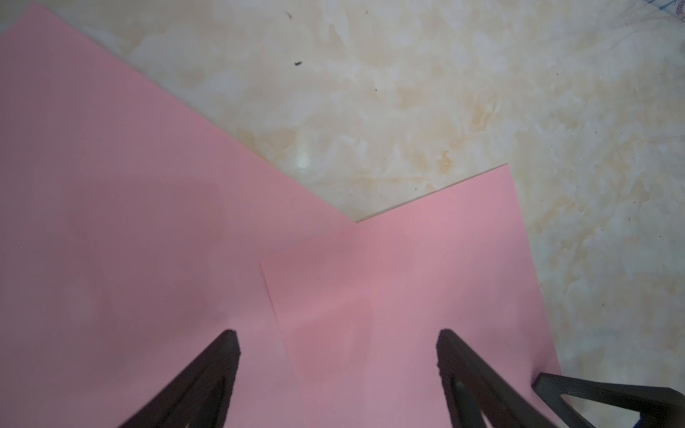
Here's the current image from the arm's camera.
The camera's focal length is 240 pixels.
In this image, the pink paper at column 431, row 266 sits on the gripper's right.
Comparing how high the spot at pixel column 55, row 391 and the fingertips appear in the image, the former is lower.
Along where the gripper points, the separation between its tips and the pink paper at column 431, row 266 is 5.8 centimetres.
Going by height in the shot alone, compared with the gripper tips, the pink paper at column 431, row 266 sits higher.
